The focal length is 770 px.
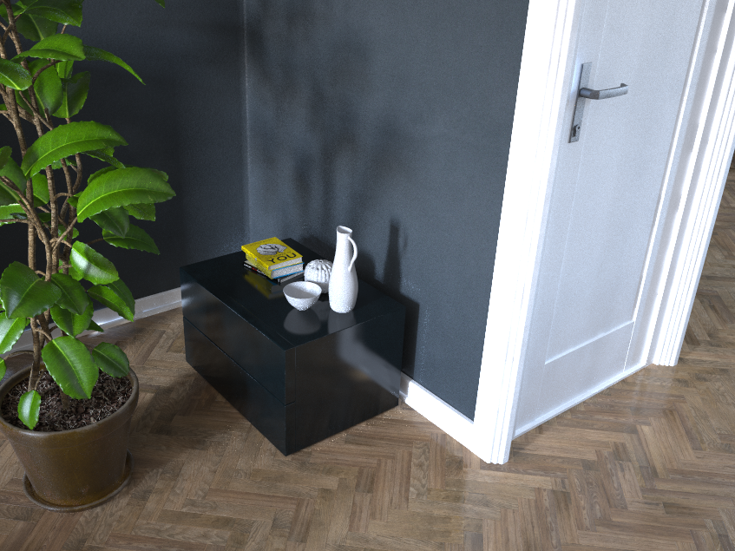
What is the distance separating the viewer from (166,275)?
10.1 ft

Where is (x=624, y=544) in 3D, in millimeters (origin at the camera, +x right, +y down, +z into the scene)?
(693, 726, 2090)

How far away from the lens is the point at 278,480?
7.37 feet

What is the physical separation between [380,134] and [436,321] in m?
0.62

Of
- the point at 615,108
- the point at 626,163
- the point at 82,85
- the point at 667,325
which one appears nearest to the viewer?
the point at 82,85

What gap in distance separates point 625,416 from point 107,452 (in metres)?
1.67

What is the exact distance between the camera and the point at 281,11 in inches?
105

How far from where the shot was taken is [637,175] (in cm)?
240

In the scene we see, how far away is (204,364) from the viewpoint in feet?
8.68

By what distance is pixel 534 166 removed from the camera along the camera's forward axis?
1946 mm

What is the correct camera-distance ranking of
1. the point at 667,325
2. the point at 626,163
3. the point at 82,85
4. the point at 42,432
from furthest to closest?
the point at 667,325 > the point at 626,163 > the point at 82,85 > the point at 42,432

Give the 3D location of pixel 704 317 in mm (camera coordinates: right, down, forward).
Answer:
(1417, 176, 3274)

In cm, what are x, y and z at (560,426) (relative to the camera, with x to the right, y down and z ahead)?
(63, 50, 255)

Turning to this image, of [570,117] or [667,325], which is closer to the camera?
[570,117]

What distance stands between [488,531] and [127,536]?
0.97 meters

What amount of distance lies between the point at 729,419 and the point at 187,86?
2.24 m

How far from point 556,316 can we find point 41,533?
160 cm

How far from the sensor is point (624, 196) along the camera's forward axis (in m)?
2.39

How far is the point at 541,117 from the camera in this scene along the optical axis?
1891mm

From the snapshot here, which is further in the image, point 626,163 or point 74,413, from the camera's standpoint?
point 626,163

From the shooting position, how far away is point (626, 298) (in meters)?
2.66

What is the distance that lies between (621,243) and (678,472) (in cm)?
73

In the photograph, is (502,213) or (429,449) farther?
(429,449)
